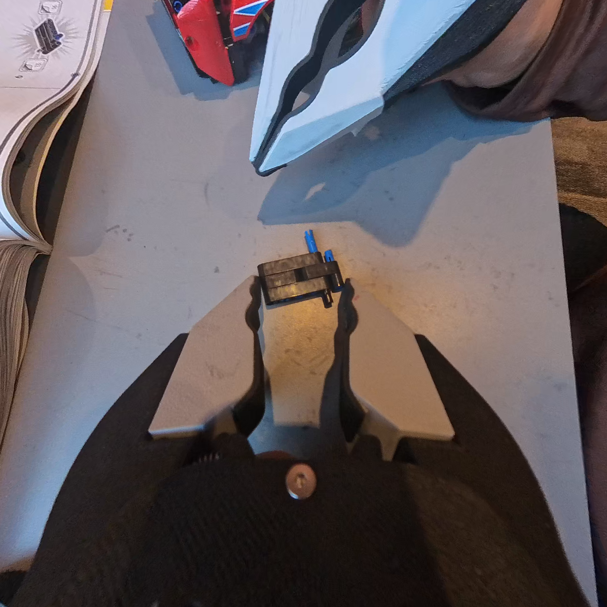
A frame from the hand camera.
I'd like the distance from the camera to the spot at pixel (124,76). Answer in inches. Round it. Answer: 7
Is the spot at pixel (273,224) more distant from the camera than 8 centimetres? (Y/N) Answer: Y
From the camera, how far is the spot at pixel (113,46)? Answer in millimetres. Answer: 197
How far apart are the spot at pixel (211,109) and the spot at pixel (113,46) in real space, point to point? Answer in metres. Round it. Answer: 0.10
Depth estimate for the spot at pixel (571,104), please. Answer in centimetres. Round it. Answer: 18
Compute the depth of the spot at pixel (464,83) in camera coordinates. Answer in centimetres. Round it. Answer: 18
